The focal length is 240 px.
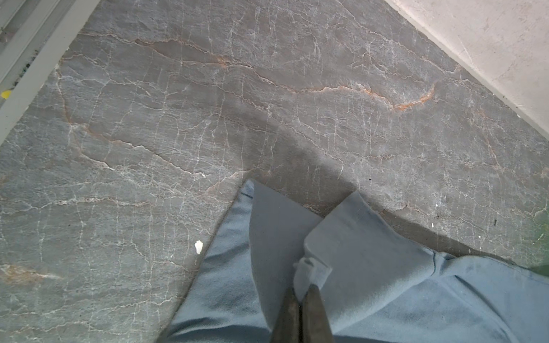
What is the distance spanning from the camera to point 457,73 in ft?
1.01

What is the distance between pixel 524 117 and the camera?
0.34 m

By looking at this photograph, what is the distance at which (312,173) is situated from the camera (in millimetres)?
244

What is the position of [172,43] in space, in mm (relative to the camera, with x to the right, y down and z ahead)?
(-88, -105, 220)

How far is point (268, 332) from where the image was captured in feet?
0.71

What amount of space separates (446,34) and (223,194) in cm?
35.7

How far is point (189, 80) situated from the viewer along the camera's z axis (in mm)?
222

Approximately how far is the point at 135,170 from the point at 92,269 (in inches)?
2.90

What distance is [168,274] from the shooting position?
208mm

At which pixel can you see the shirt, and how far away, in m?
[405,308], 0.245 m

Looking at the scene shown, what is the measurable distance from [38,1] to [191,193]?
0.18 meters

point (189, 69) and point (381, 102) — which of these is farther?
point (381, 102)

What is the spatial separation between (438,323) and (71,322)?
13.37 inches

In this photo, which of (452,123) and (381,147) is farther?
(452,123)

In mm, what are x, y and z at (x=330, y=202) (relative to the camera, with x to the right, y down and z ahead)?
(59, 30, 247)

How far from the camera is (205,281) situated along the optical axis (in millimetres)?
212

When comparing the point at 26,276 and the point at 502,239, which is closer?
the point at 26,276

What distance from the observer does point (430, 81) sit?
293 millimetres
